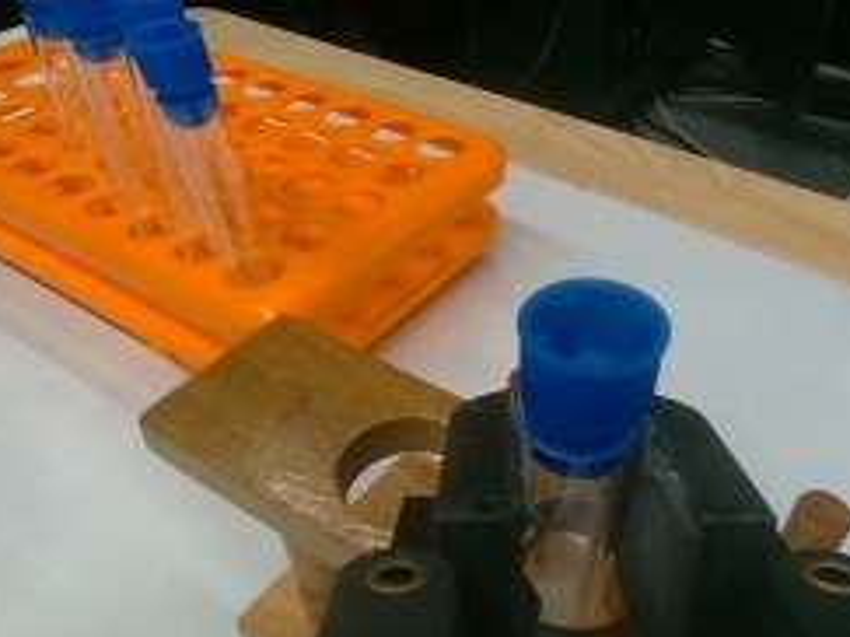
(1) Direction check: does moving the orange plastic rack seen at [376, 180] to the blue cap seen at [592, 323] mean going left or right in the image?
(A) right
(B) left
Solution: A
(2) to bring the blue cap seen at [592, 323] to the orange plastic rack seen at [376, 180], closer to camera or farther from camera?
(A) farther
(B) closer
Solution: A
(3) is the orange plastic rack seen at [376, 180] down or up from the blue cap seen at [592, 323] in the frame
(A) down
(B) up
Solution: B
